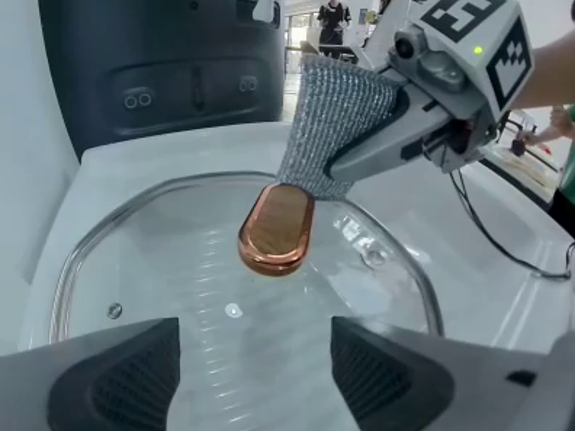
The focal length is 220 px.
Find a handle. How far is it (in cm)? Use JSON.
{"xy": [275, 228], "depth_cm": 11.9}
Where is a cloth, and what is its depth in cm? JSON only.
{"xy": [331, 121], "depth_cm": 15.5}
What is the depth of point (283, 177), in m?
0.19
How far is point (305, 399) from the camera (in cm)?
12.2
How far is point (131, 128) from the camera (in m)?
0.37
